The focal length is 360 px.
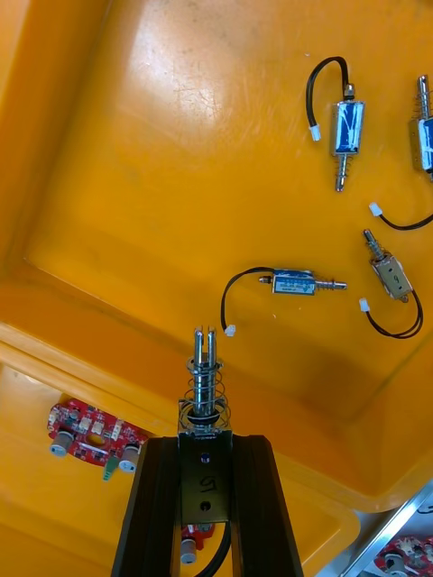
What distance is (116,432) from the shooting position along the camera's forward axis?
0.298 meters

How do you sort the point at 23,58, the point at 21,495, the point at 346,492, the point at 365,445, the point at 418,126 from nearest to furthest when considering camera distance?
the point at 23,58, the point at 418,126, the point at 346,492, the point at 365,445, the point at 21,495

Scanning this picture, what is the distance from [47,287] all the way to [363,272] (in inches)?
9.16

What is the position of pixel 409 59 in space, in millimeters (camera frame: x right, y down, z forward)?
(119, -129, 206)

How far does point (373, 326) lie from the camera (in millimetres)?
268

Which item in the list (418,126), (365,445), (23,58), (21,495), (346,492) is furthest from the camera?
(21,495)

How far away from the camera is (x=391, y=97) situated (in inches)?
8.41

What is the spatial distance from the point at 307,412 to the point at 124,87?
10.95 inches

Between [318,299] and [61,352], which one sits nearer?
[61,352]

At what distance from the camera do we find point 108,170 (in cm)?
24.2

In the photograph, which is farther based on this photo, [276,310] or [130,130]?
[276,310]

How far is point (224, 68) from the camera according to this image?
0.215 m

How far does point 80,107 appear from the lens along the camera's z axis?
22.9 cm

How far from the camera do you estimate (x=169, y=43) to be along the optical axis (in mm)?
212

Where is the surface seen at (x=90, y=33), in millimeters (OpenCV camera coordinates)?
(-69, -145, 206)

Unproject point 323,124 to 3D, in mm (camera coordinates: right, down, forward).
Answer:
(73, -98, 222)

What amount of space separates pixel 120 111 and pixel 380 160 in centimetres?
17.0

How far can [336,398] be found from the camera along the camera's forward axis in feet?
0.963

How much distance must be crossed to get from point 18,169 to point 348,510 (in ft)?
1.034

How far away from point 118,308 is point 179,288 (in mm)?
53

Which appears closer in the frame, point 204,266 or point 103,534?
point 204,266

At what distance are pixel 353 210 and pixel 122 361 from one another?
0.612ft

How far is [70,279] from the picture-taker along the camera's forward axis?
0.901ft
